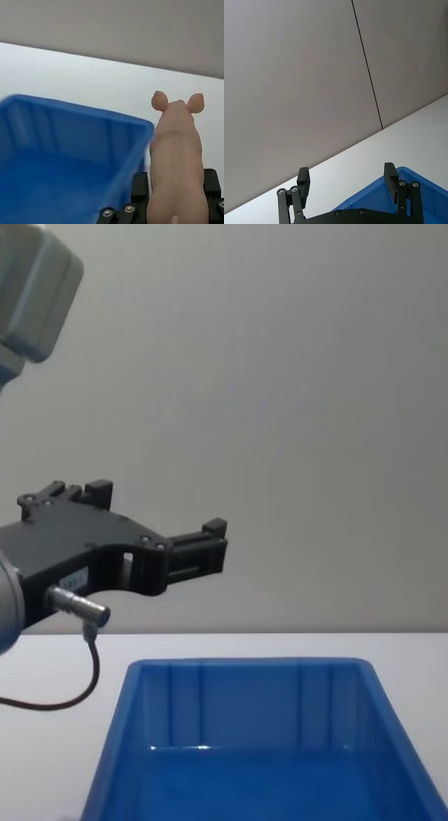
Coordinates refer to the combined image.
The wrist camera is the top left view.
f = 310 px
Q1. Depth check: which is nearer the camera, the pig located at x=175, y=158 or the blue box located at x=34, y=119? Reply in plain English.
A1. Pretty sure it's the pig.

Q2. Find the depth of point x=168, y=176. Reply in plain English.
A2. Somewhere near 141 mm.

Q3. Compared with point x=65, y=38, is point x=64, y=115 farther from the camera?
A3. no

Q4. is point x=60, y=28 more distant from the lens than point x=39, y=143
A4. yes

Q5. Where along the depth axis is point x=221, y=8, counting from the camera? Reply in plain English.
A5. It's 472 mm away.

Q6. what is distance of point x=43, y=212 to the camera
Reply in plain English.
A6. About 325 mm.

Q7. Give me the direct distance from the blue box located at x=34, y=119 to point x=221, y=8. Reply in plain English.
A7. Around 328 mm, point to point.

